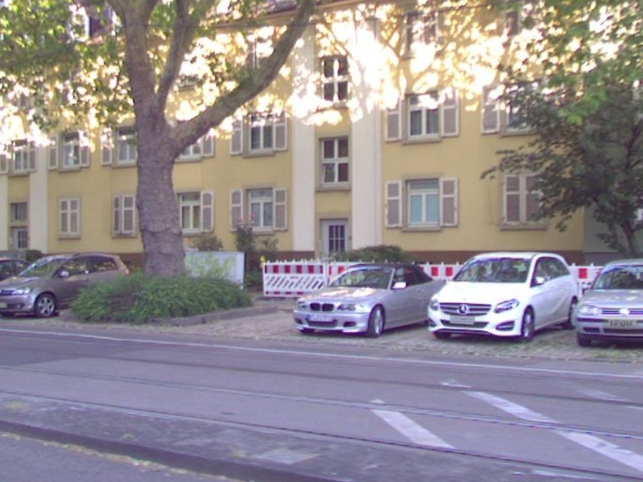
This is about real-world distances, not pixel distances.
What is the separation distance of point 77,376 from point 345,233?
73.8 feet

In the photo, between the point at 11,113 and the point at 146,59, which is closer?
the point at 146,59

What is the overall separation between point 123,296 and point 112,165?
744 inches

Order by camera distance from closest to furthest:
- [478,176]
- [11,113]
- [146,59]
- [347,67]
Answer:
[146,59]
[478,176]
[347,67]
[11,113]

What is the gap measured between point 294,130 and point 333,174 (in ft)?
7.43

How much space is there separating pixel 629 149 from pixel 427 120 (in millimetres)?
7741

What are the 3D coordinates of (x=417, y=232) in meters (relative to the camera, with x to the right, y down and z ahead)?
(3.17, -0.27, 31.13)

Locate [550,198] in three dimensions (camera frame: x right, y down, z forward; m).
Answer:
(7.05, -1.28, 28.96)

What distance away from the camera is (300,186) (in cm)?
3330

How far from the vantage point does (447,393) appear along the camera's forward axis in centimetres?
963

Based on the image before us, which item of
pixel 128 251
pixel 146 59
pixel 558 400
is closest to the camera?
pixel 558 400

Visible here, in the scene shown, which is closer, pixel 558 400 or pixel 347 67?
pixel 558 400

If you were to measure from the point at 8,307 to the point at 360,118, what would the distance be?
15.1 m

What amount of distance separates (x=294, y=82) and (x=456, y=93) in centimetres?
632

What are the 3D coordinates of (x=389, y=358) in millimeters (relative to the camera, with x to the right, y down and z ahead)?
(974, 1705, 13612)

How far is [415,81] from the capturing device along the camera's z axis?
31.3 metres

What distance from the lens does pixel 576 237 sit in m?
28.5

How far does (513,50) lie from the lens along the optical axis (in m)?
29.6

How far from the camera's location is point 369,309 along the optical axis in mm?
17204

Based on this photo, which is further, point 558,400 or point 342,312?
point 342,312

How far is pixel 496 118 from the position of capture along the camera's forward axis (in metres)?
29.8

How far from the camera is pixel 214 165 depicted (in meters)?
35.6

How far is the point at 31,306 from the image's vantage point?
21583 millimetres
